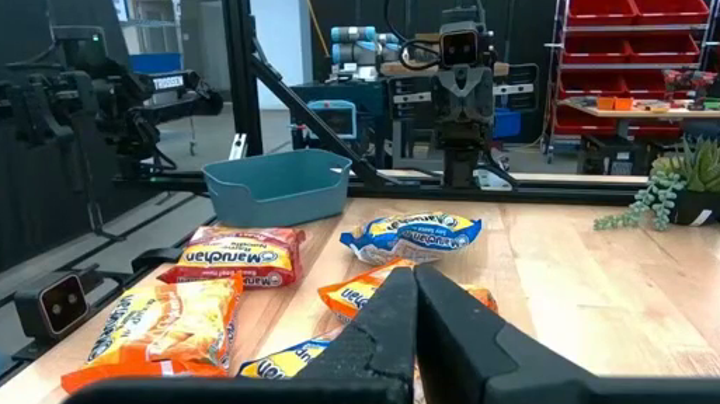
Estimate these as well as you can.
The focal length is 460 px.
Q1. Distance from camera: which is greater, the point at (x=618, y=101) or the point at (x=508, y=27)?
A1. point at (x=508, y=27)

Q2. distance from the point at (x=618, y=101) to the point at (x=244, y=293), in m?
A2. 3.04

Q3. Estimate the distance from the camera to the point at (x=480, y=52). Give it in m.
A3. 0.57

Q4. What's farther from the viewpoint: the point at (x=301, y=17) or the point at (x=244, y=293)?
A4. point at (x=301, y=17)

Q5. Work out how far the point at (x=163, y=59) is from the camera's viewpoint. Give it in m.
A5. 3.34

